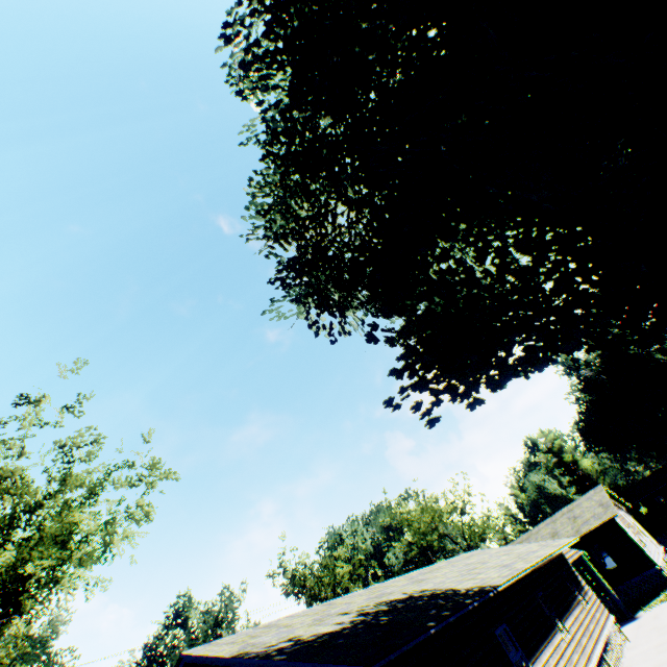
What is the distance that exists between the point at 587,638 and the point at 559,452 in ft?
247

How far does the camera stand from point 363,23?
37.2 ft

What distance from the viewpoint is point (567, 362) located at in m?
72.6

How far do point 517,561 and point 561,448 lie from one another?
7816 centimetres

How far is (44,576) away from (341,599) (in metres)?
15.9

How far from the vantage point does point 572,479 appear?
2896 inches

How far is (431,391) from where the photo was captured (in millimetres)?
9273

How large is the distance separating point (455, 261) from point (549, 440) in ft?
287

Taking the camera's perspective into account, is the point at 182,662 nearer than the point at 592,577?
Yes

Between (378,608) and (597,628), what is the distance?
1355cm

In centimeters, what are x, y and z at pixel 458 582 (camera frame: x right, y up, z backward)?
(469, -935, -1255)

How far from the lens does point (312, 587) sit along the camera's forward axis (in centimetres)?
5238

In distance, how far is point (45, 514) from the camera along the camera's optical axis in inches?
595

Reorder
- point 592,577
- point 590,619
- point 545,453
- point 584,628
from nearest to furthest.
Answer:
1. point 584,628
2. point 590,619
3. point 592,577
4. point 545,453

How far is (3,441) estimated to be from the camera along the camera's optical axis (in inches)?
475

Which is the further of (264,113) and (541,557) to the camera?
(541,557)

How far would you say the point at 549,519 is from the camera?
31281 millimetres

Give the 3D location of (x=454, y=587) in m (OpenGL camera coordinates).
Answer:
(4.24, -8.87, -11.66)

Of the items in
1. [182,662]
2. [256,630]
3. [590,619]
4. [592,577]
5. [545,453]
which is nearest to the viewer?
[182,662]

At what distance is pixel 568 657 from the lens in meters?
12.7

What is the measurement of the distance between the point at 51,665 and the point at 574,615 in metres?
75.3

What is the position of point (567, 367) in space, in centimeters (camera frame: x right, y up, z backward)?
(5038, -729, -7181)

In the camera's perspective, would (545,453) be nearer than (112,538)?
No
